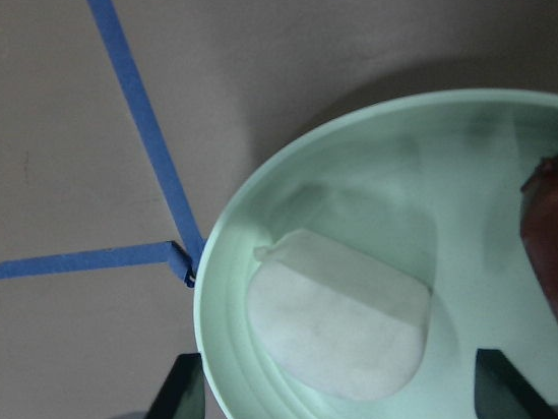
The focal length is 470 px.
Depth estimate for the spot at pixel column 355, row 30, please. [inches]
~6 inches.
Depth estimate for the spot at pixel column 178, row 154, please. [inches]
~7 inches.
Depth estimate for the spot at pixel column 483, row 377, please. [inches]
~6 inches.
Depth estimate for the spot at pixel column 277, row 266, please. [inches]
~6 inches.
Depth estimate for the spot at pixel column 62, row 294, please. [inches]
~10 inches.
